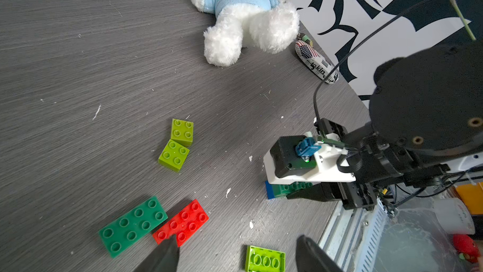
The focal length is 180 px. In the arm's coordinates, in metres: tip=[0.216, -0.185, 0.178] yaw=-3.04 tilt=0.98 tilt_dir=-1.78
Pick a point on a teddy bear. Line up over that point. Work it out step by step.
Teddy bear: pixel (258, 21)
Spot straight below the gripper: (184, 244)
Gap right in the image ≈ 0.079 m
Gap up in the image ≈ 0.344 m
Image right, in the arm's axes = (cos(yaw), sin(yaw)) = (cos(-3.04), sin(-3.04)) = (-0.995, -0.101)
Image up, in the arm's axes = (-sin(yaw), cos(yaw)) = (0.101, -0.995)
Move = gap right × image right + gap up × image up = 0.079 × (-0.995, -0.101) + 0.344 × (0.101, -0.995) = (-0.044, -0.350) m
Target = tip + move = (0.216, -0.185) + (-0.044, -0.350) = (0.172, -0.535) m
Length of the move = √((-0.044)² + (-0.350)²) = 0.353 m
Lined up before moving (within 0.02 m)? 0.353 ≥ 0.02, so no
